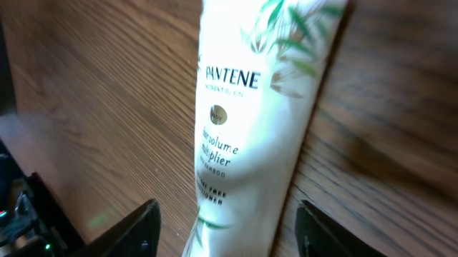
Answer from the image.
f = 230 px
For the TCP to aim directly at the tube, the required in-plane correction is 1 centimeter right and 7 centimeters up.
